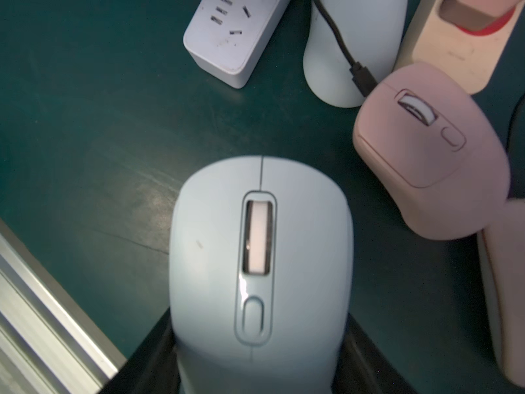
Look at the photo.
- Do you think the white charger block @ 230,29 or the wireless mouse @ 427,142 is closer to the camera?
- The wireless mouse is nearer the lens.
